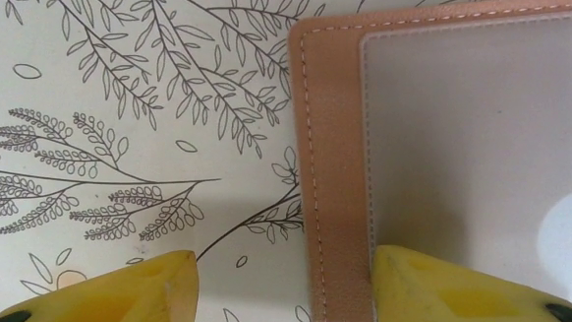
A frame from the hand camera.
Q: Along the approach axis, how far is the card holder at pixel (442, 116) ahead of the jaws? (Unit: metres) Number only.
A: 0.011
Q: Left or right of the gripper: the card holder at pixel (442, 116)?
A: right
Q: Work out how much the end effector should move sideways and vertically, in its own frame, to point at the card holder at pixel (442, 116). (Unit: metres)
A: 0.036 to the right, 0.035 up
